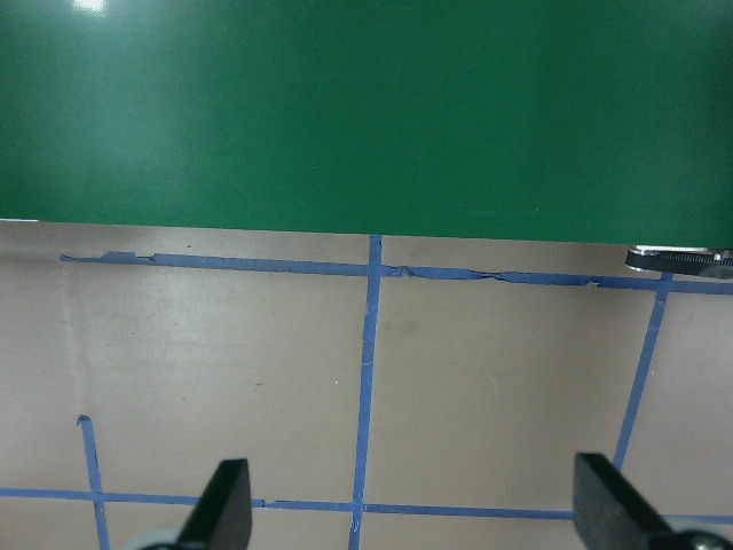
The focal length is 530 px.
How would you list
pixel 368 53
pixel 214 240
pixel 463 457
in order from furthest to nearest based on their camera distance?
pixel 463 457 → pixel 214 240 → pixel 368 53

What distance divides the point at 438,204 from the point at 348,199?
0.186 ft

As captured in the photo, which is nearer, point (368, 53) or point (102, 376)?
point (368, 53)

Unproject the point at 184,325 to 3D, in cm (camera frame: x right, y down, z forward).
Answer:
(-15.3, 4.2, 44.3)

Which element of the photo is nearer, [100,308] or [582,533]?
[582,533]

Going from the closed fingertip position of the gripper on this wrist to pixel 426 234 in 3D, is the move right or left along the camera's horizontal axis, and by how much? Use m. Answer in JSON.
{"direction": "right", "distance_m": 0.025}

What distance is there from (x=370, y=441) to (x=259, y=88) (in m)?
0.32

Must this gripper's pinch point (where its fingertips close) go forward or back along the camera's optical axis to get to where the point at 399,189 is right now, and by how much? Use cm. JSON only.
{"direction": "forward", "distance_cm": 17.5}

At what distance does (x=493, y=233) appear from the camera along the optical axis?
343 mm

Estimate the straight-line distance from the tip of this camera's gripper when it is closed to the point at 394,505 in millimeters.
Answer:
383

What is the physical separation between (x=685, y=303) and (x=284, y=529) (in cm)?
41.7

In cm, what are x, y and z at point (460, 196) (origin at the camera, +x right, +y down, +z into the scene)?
(5.8, -5.0, 33.6)

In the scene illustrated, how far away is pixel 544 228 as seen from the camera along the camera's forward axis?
0.34 m

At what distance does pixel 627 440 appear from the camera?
485 millimetres

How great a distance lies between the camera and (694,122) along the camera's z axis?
32.3 cm

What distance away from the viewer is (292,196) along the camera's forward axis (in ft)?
1.10

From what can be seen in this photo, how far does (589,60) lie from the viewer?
31.1 cm

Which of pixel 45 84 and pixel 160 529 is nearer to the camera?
pixel 45 84

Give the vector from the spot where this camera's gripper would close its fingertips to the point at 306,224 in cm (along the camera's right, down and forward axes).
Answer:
(-5.2, -9.0, 18.0)

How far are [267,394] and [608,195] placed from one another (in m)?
0.31

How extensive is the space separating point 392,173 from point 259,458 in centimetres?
30.2

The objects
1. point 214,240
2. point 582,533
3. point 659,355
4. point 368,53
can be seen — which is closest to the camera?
point 582,533

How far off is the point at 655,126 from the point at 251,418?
38.5 centimetres

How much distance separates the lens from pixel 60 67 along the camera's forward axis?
0.31 metres

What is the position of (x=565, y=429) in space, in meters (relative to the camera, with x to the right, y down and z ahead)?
(0.177, 0.139, 0.480)

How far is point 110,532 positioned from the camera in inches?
20.33

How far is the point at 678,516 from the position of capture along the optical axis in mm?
515
